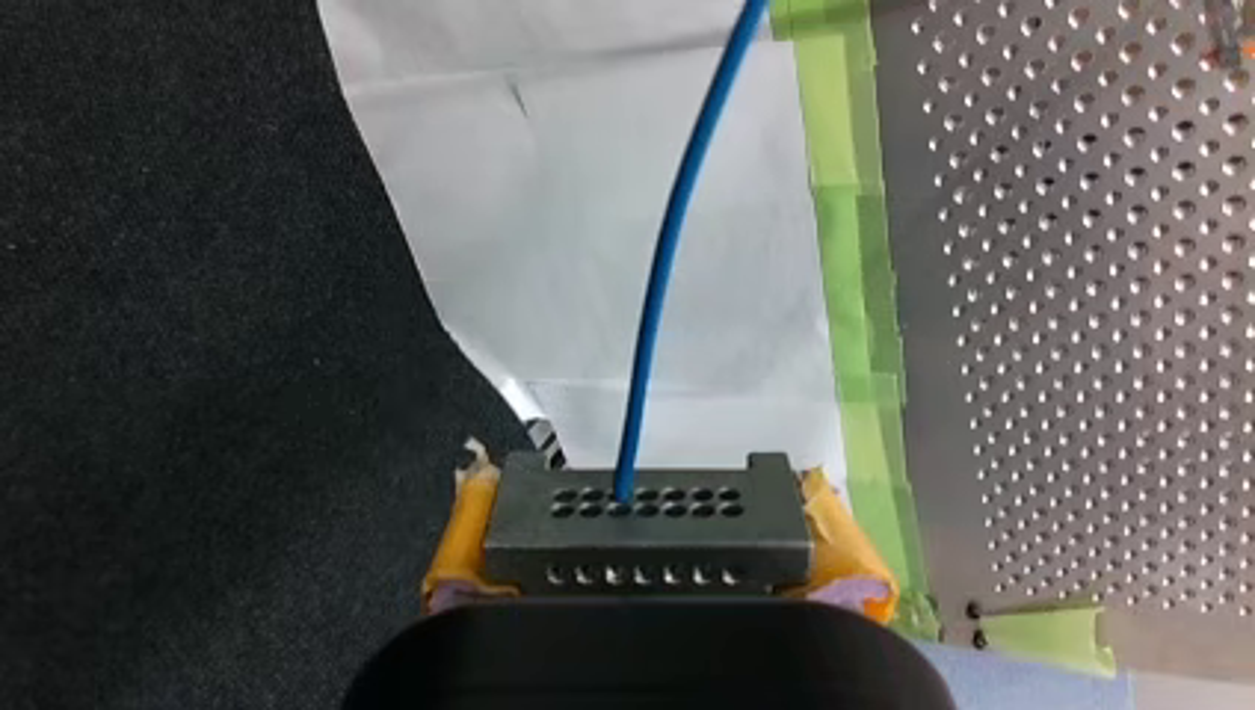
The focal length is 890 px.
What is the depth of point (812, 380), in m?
0.587
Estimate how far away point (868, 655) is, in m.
0.079
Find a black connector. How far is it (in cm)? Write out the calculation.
Position in the image: (652, 519)
Opposite edges: (489, 525), (803, 525)
Size in pixels = 803 − 489 = 314 px
Physical size ≈ 4.0 cm
Distance = focal length × physical size / size in pixels = 890 × 4.0 / 314 = 11.3 cm
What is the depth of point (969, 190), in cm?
47.1
